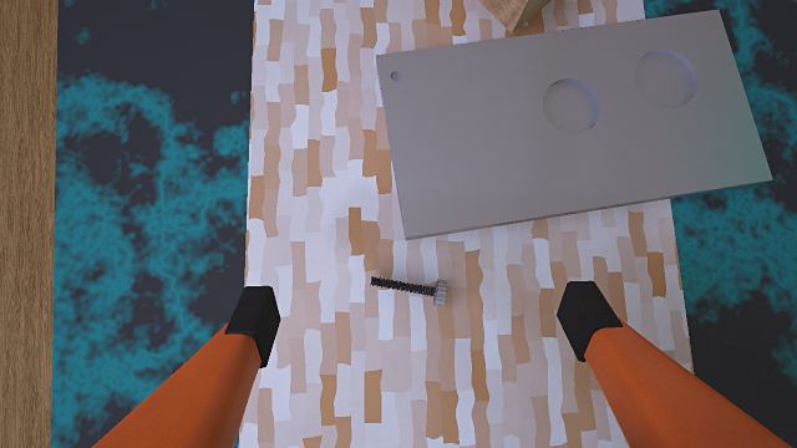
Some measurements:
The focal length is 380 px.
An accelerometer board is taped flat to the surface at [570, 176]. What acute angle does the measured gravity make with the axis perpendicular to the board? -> 0°
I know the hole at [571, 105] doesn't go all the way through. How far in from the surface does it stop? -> 0.4 centimetres
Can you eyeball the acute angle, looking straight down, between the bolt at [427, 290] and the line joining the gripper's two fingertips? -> 11°
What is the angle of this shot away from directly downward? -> 9°
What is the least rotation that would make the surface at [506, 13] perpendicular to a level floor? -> 0°
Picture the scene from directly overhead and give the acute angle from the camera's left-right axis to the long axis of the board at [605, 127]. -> 9°
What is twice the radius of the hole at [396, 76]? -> 0.7 centimetres
